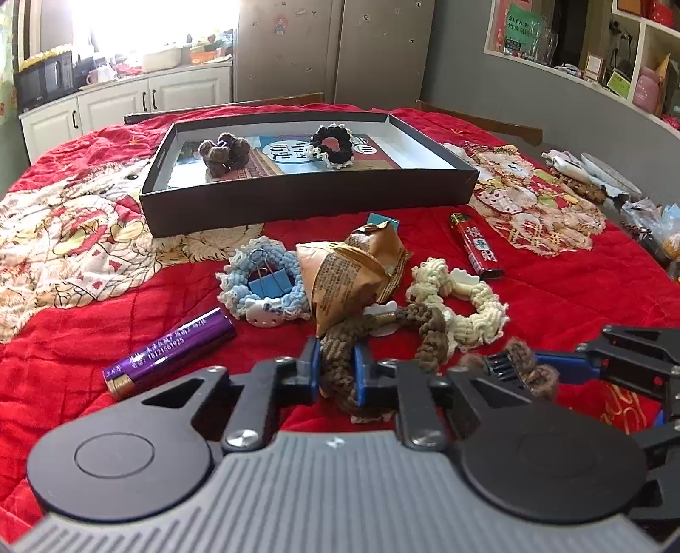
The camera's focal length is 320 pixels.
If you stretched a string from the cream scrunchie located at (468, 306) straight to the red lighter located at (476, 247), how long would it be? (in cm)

6.9 cm

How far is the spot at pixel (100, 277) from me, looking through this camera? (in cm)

18.8 cm

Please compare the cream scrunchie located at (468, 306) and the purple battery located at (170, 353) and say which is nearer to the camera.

the purple battery

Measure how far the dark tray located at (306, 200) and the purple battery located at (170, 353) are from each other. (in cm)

16.3 cm

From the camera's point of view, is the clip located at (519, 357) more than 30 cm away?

no

